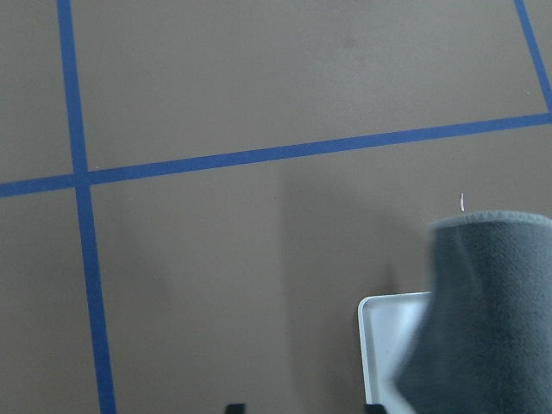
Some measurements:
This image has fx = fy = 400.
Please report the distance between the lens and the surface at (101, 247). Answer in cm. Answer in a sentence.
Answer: From the lens, the surface at (101, 247) is about 28.7 cm away.
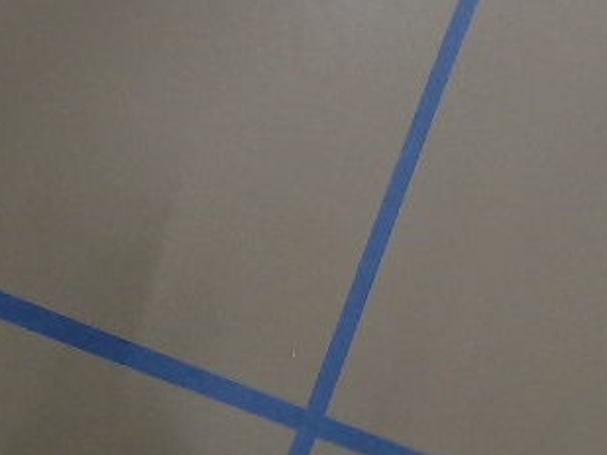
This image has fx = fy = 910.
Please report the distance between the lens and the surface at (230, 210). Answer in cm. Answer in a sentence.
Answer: From the lens, the surface at (230, 210) is about 39.1 cm away.
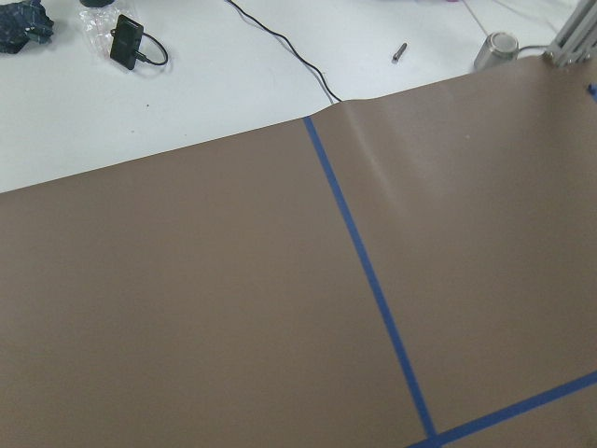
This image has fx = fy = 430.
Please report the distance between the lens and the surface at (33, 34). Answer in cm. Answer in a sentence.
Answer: From the lens, the surface at (33, 34) is about 70.5 cm away.
